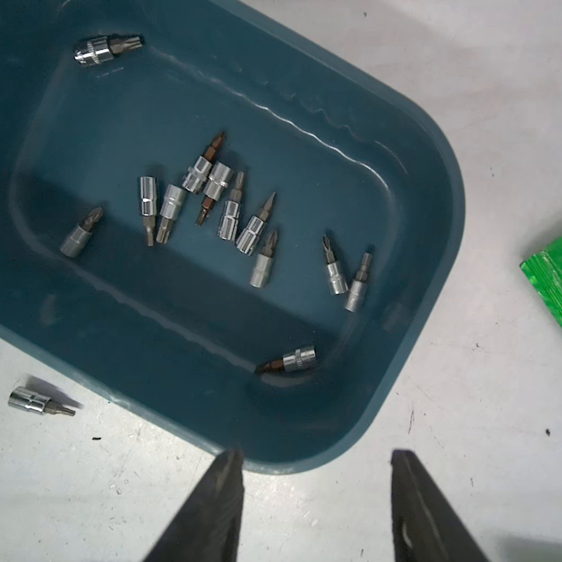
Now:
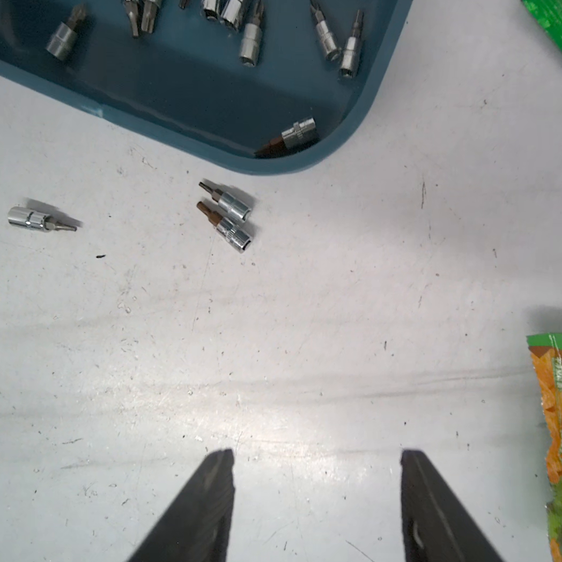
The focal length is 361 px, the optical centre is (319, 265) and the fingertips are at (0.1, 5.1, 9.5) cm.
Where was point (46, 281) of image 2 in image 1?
[40, 454]
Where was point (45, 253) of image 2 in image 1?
[41, 428]
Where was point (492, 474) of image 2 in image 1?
out of view
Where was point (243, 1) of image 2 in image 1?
[257, 234]
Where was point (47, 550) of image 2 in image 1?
out of view
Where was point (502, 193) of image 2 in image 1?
[484, 430]
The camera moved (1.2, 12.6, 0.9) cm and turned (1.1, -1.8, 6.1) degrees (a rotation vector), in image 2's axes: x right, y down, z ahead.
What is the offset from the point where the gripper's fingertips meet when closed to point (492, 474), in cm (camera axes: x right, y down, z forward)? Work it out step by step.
Same point in image 1: out of view, so can't triangulate
Depth ~ 21.6 cm
Right of the camera ~ 10.4 cm
Down from the camera ~ 11.7 cm
From the fingertips = (right, down, depth) - fingertips = (10.4, 11.7, 21.6) - (0.1, 5.1, 9.5) = (10.3, 6.6, 12.1) cm
Between the fingers? no
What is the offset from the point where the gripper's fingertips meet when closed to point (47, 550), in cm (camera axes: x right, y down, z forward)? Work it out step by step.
Same point in image 1: out of view, so can't triangulate
Depth ~ 23.1 cm
Right of the camera ~ -17.4 cm
Down from the camera ~ 17.1 cm
From the fingertips = (right, down, depth) - fingertips = (-17.4, 17.1, 23.1) - (0.1, 5.1, 9.5) = (-17.5, 12.0, 13.6) cm
Between the fingers? no
